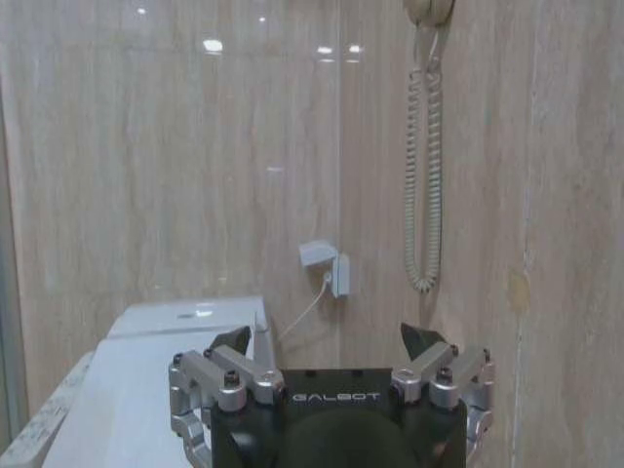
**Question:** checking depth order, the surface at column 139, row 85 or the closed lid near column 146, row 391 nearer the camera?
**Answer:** the closed lid near column 146, row 391

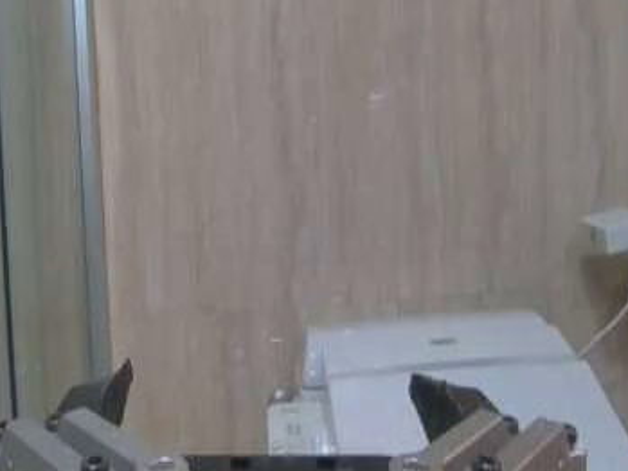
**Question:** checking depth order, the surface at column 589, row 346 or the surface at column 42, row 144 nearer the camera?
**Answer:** the surface at column 42, row 144

